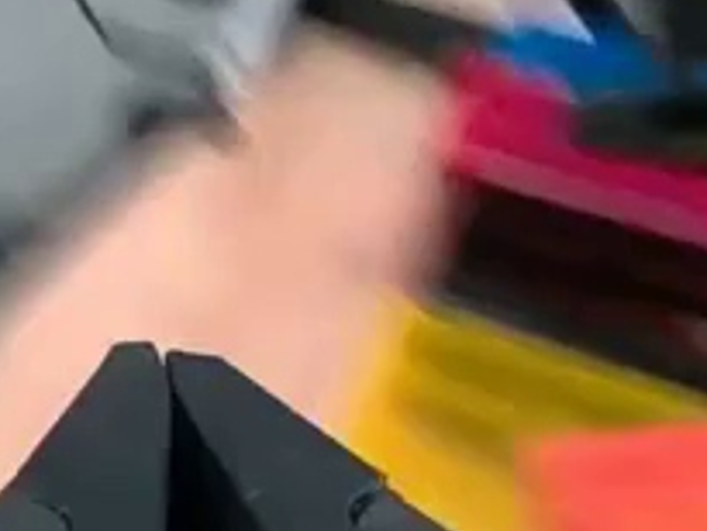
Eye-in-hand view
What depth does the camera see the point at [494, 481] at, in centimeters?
45.3 cm.
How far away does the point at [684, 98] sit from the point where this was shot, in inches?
12.5 in.
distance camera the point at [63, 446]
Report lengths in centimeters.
8.0 cm.
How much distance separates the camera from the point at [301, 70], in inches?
28.1 in.
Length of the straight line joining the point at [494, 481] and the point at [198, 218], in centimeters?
19.4 cm.
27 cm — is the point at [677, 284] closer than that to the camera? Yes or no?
No.
